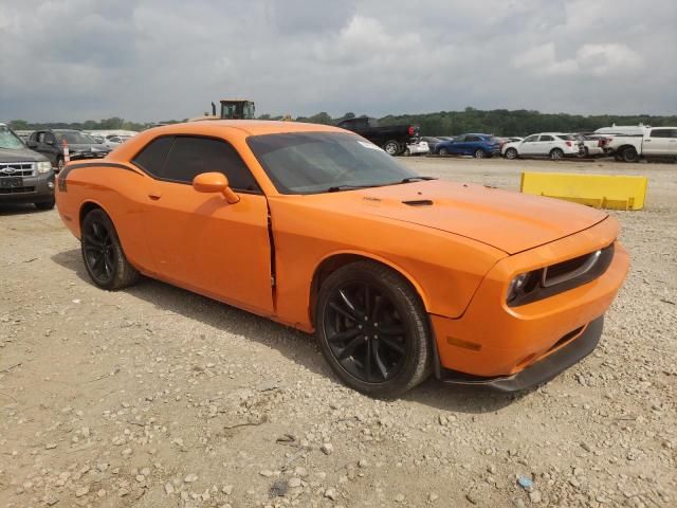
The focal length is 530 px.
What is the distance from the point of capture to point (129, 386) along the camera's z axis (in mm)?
3098

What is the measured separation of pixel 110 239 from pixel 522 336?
3.66m

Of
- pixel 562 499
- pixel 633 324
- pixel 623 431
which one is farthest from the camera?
pixel 633 324

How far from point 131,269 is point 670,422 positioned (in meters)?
4.05

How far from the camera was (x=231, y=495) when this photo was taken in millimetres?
2219

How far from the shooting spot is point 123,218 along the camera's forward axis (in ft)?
14.4

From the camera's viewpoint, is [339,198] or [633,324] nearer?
[339,198]

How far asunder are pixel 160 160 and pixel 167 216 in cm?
58

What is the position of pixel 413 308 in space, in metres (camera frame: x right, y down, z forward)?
(0.37, 0.27, 2.66)

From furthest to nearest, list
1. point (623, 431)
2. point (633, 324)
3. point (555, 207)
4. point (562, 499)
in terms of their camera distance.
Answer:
point (633, 324) > point (555, 207) > point (623, 431) > point (562, 499)

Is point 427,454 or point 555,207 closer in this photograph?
point 427,454

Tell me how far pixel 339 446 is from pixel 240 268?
139 cm

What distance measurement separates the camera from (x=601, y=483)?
2.27 metres

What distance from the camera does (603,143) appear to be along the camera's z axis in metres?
24.1

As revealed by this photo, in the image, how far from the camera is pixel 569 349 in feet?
9.62

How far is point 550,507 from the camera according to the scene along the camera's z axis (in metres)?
2.13

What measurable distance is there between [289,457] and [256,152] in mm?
1969

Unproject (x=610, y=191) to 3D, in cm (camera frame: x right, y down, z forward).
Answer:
(469, -108, 915)

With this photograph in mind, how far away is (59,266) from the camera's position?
5.68 m

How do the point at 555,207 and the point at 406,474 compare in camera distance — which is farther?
the point at 555,207

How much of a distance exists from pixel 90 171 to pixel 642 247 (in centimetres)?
593

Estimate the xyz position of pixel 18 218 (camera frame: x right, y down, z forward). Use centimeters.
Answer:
(-530, -59, 880)

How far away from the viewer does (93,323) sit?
159 inches
